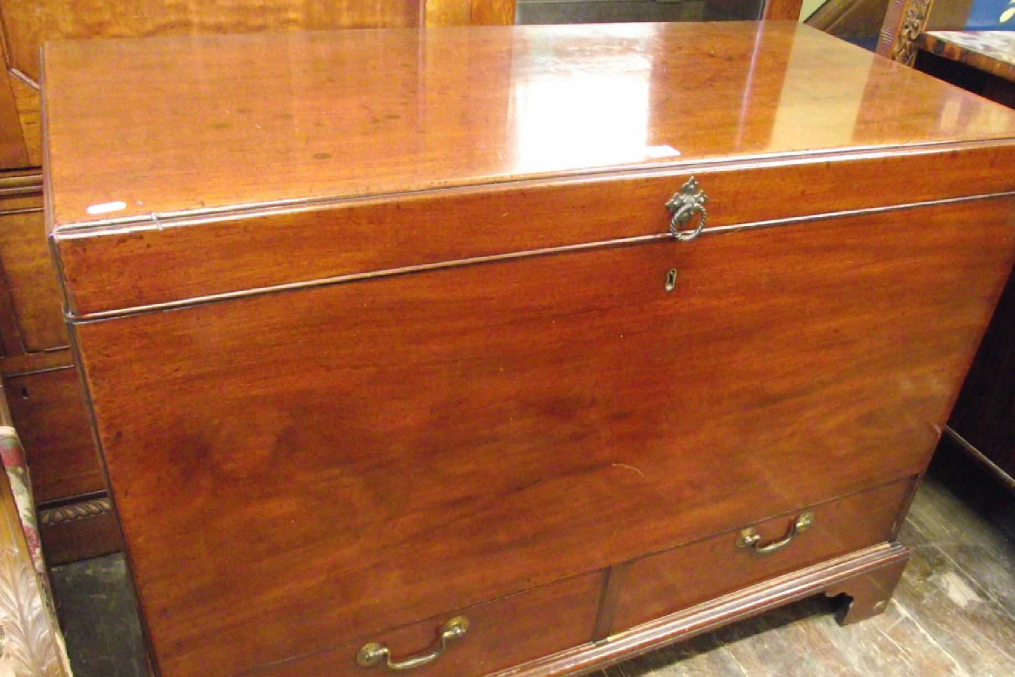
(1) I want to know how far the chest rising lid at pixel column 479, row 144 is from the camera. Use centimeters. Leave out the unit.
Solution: 151.1
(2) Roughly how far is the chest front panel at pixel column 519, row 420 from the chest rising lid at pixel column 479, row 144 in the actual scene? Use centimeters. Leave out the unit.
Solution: 33.5
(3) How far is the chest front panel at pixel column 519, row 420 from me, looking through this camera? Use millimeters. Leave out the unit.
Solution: 1609
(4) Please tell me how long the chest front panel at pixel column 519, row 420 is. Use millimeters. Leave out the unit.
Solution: 1094
